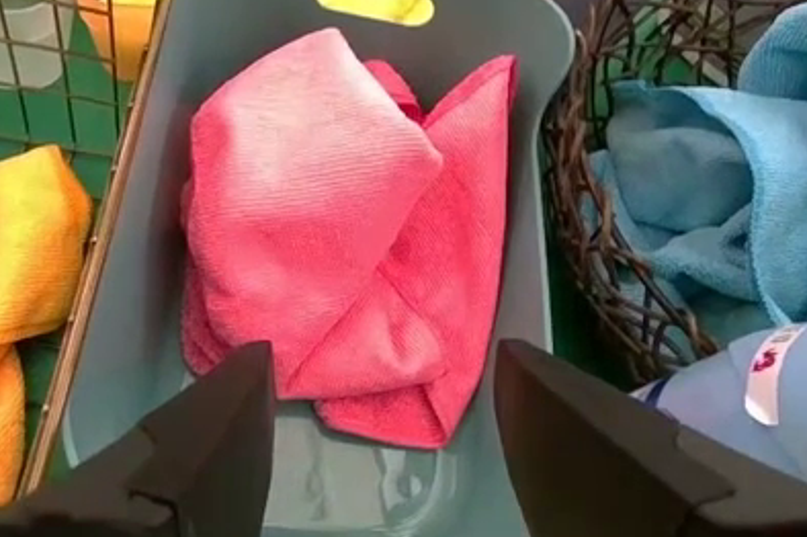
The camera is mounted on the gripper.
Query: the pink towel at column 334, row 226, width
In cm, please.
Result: 15.3 cm.
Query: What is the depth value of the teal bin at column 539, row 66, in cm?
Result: 32.6 cm.
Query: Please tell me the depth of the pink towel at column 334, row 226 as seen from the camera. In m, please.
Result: 0.268 m.
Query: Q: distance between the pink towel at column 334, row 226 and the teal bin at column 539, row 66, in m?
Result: 0.143 m.
